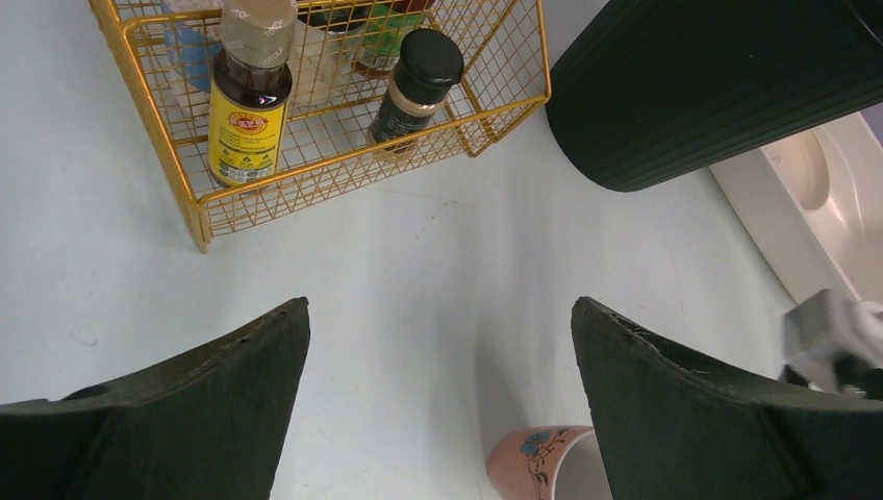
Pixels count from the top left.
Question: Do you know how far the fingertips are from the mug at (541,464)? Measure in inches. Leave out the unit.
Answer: 7.8

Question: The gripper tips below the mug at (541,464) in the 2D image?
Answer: no

